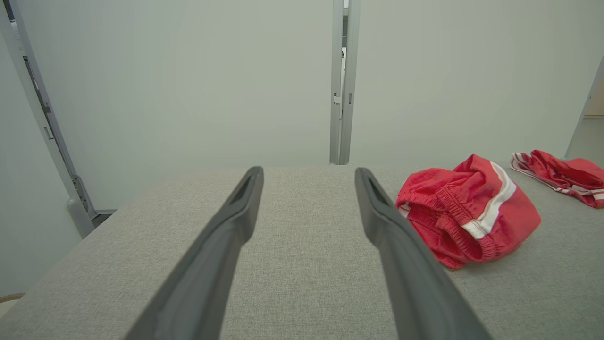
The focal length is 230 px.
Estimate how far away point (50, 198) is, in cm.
61.8
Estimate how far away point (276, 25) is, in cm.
71.2
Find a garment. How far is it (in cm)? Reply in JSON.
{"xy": [467, 212], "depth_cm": 25.8}
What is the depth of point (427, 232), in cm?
30.3
